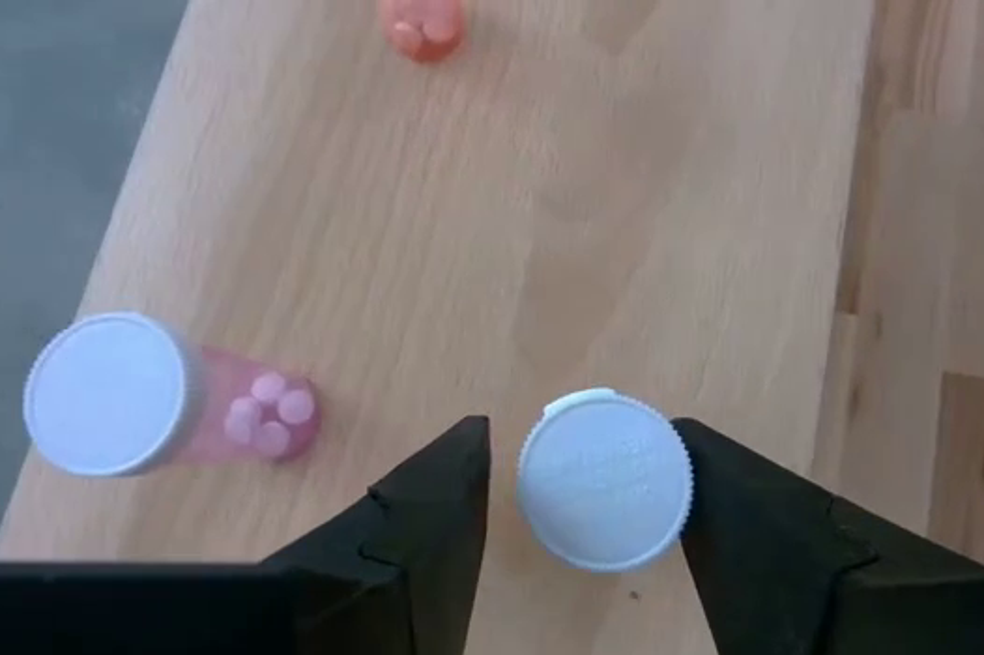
With respect to the fingertips, the white-capped pink bottle shows up on the left side of the frame.
The horizontal direction the white-capped pink bottle must move in the image to reach the white cap at (603,459) is right.
